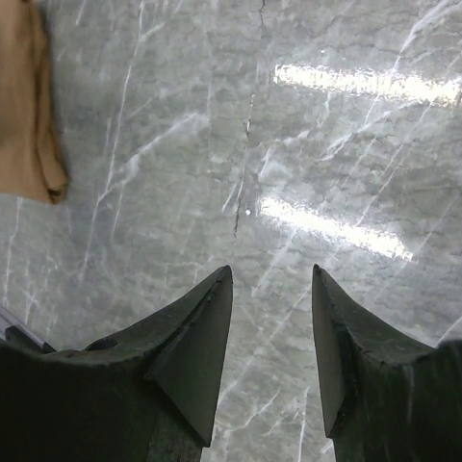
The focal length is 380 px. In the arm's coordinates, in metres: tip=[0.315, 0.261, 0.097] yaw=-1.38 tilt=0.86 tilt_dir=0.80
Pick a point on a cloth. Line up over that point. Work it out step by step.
Cloth: at (13, 146)
Where the gripper would land: (356, 237)
Offset right in the image ≈ -0.355 m
Offset up in the image ≈ 0.053 m
Image right, in the arm's axes = (cos(yaw), sin(yaw)) = (cos(-1.38), sin(-1.38)) = (0.190, -0.982)
Image up, in the arm's axes = (-sin(yaw), cos(yaw)) = (0.982, 0.190)
Move = offset right × image right + offset up × image up = -0.355 × (0.190, -0.982) + 0.053 × (0.982, 0.190) = (-0.015, 0.359) m
New position = tip + move = (0.315, 0.261) + (-0.015, 0.359) = (0.300, 0.620) m
Distance to move = √((-0.015)² + 0.359²) = 0.359 m
Already lined up (within 0.02 m)? 0.359 ≥ 0.02, so no
